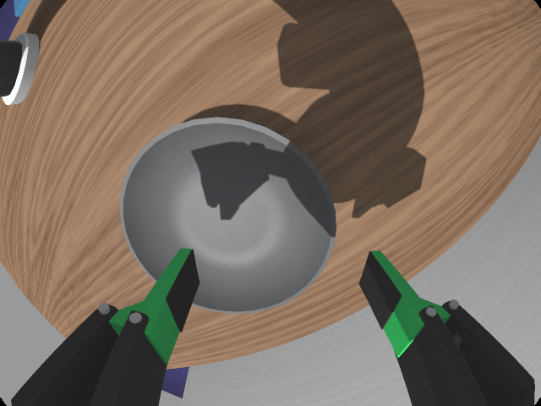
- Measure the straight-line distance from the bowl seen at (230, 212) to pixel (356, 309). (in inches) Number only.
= 7.2
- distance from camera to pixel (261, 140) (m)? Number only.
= 0.109
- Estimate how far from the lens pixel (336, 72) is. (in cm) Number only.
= 11.5
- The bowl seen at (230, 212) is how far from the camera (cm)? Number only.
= 14.8
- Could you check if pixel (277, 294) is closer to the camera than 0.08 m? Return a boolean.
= False
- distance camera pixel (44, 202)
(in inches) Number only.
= 5.6
